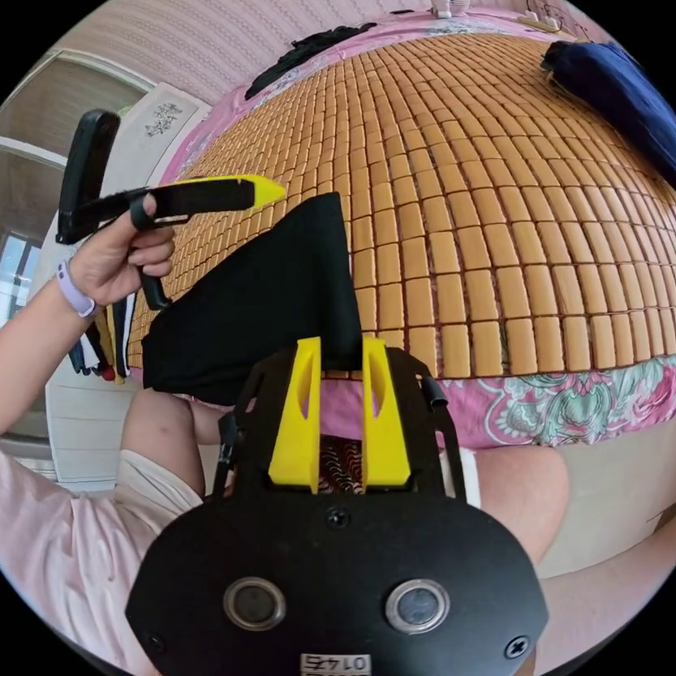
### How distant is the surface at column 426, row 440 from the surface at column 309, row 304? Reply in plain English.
Taking depth into account, the surface at column 309, row 304 and the surface at column 426, row 440 are 15.6 cm apart.

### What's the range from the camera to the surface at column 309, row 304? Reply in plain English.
In this image, the depth of the surface at column 309, row 304 is roughly 19.8 cm.

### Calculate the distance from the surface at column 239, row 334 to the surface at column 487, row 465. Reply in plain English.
Measured point to point, the surface at column 239, row 334 and the surface at column 487, row 465 are 26.8 cm apart.

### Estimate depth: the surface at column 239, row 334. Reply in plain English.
The image puts the surface at column 239, row 334 at a depth of 23.8 cm.

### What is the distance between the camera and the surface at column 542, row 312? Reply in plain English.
Relative to the camera, the surface at column 542, row 312 sits at a depth of 11.8 cm.

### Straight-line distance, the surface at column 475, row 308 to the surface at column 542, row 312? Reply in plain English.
Taking depth into account, the surface at column 475, row 308 and the surface at column 542, row 312 are 5.1 cm apart.

